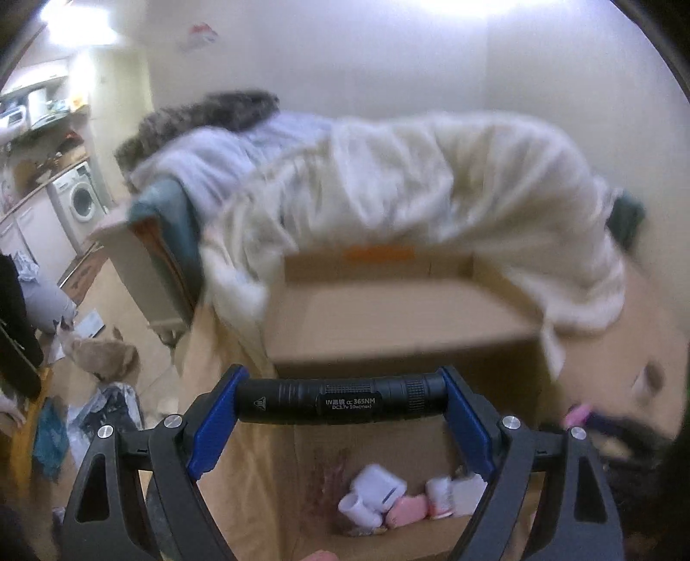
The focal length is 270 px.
What's the spatial distance between the cream duvet near (410,190) and the point at (406,256) in centimetres? No need to be exact. Say it as you would aloud.
twelve centimetres
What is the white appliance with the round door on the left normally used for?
It is a washing machine, used for washing clothes and other laundry.
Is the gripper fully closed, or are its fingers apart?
Its fingers are apart, with a black cylindrical object held between them.
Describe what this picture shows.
A gripper with blue pads holds a black flashlight above an open cardboard box containing a few small items, with a heap of cream bedding behind it and a cluttered room with a washing machine on the left.
